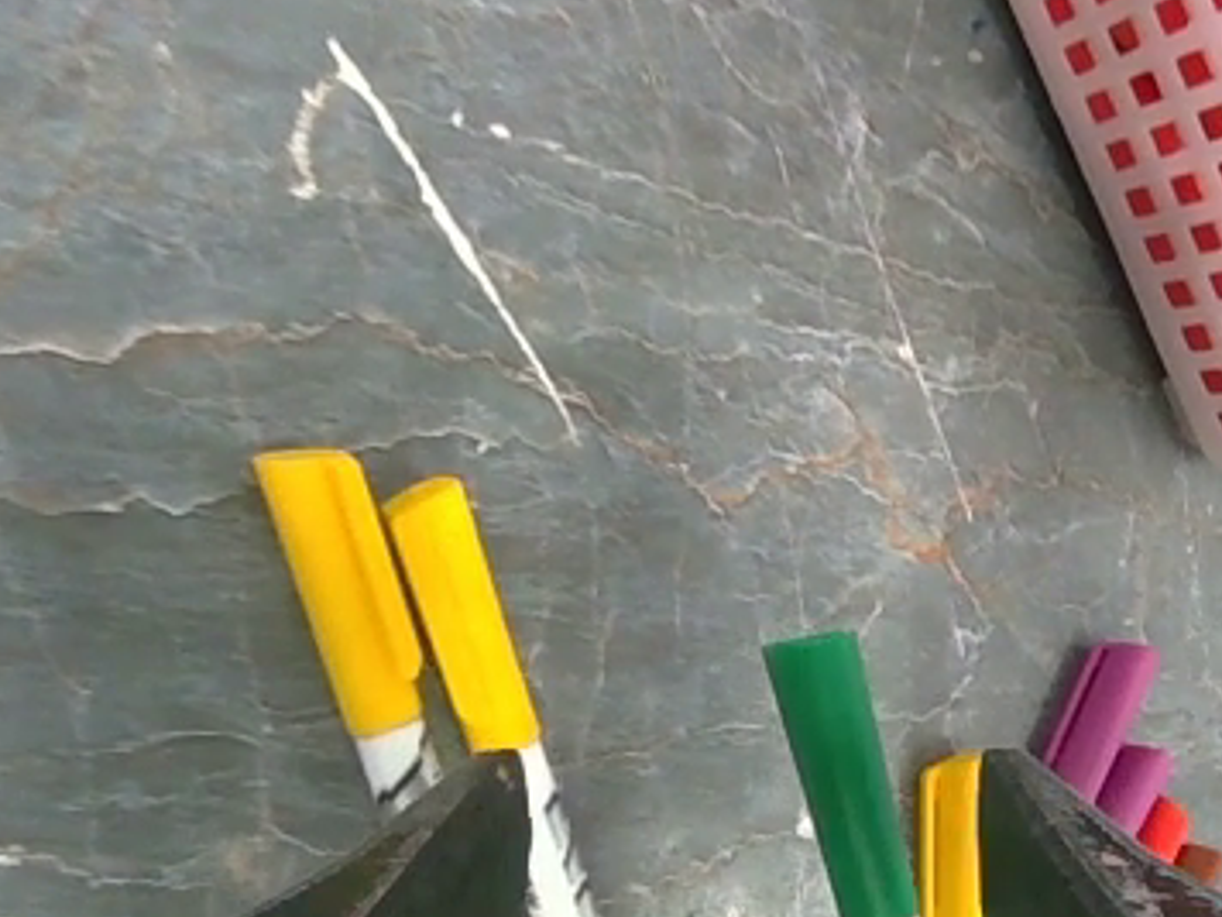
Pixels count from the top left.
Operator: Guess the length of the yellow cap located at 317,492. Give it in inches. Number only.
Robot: 1.6
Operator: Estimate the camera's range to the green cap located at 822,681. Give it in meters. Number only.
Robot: 0.166
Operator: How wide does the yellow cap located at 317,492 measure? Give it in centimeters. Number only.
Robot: 1.3
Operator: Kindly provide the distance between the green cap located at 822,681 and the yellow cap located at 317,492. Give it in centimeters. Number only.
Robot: 7.4
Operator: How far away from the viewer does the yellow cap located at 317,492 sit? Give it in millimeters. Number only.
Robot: 182
